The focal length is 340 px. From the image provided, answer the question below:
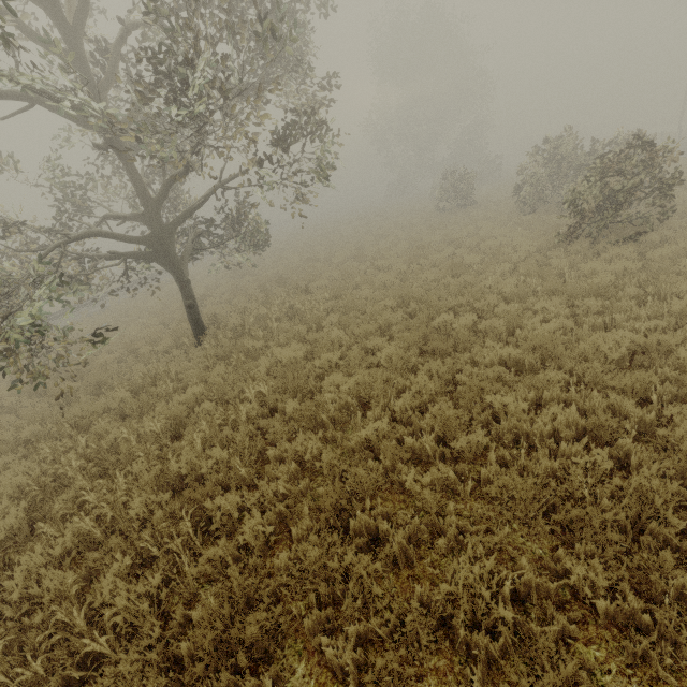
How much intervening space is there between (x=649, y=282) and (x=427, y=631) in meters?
8.27

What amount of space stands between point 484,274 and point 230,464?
9.36 m

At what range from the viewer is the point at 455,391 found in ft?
20.4

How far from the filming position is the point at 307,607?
3.58 m

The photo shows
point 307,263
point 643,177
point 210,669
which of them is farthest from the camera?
point 307,263

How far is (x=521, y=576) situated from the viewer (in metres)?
3.29

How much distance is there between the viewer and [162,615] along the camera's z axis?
152 inches

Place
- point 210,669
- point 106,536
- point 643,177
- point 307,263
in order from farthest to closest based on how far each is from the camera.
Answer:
point 307,263 > point 643,177 > point 106,536 > point 210,669

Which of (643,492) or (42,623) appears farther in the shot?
(42,623)

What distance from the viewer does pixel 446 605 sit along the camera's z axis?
304cm

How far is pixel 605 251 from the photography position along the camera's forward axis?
997cm

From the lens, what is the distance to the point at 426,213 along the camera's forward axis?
2636 centimetres

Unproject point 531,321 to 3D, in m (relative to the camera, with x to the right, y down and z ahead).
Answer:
(3.90, -0.46, 7.12)

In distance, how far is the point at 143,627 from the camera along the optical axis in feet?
11.8

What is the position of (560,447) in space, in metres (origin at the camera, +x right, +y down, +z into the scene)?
(2.68, 1.28, 4.24)

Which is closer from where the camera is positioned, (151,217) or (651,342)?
(651,342)

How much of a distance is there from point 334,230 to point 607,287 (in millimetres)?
25794

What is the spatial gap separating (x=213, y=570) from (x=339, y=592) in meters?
1.52

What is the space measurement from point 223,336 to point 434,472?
7838mm

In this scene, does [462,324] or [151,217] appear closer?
[462,324]

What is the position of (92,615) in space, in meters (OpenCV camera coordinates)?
(-2.80, 3.04, 3.84)
